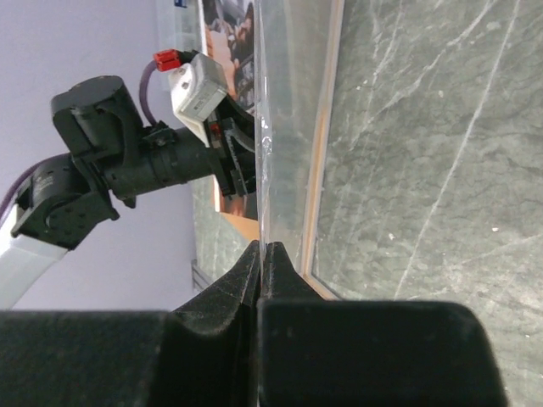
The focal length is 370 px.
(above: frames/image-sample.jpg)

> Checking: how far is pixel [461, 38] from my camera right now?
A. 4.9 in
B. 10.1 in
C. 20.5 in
B
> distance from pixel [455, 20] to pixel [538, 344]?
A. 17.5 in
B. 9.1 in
B
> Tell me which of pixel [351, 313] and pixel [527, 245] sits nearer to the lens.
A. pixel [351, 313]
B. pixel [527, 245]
A
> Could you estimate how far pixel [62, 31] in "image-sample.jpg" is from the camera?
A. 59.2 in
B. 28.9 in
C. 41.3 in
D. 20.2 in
B
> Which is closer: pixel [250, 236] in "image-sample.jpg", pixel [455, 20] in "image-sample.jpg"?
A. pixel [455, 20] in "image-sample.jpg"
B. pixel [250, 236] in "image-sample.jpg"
A
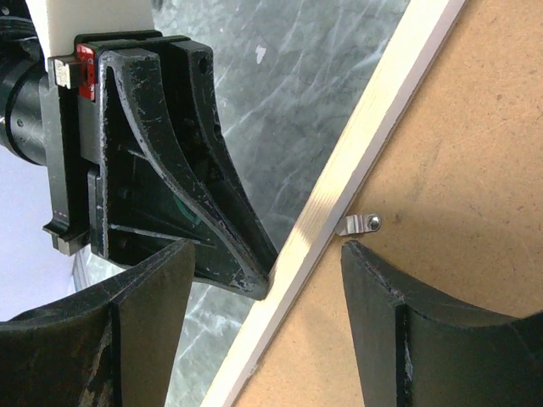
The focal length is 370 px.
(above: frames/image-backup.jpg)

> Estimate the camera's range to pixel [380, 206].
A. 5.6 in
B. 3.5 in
A
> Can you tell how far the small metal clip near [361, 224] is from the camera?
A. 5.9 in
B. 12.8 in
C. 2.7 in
A
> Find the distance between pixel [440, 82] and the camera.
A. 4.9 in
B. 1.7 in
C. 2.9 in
A
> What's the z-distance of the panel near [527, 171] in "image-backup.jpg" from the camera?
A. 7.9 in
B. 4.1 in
B
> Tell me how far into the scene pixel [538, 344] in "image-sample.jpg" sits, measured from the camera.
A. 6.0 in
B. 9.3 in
B
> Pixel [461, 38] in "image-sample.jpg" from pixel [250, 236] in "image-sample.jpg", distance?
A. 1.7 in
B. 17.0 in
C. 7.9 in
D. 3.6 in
B
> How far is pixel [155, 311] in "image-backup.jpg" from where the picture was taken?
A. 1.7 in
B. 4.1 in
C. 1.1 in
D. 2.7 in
B
